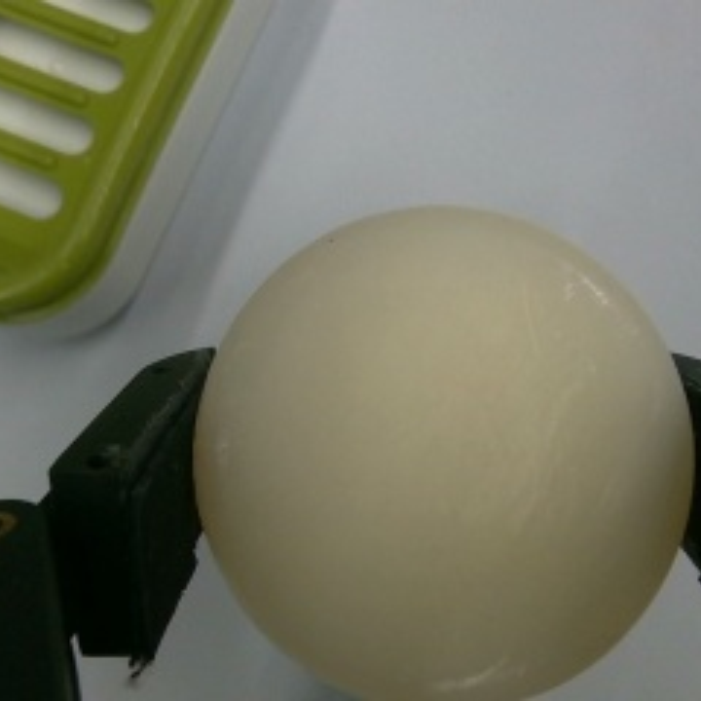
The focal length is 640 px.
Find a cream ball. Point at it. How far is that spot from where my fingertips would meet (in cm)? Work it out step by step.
Where the fingertips would meet: pixel (428, 393), depth ≈ 11.4 cm
Cream ball: pixel (445, 442), depth ≈ 7.5 cm
Ahead = object depth - fingertip depth = 7.5 - 11.4 = -3.9 cm
Right of the fingertips ≈ -0.1 cm
Down from the fingertips ≈ 0.3 cm
Total distance = √(ahead² + right² + down²) = √((-3.9)² + (-0.1)² + 0.3²) = 3.9 cm
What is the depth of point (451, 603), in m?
0.07
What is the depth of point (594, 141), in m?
0.17
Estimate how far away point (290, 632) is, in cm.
7.7
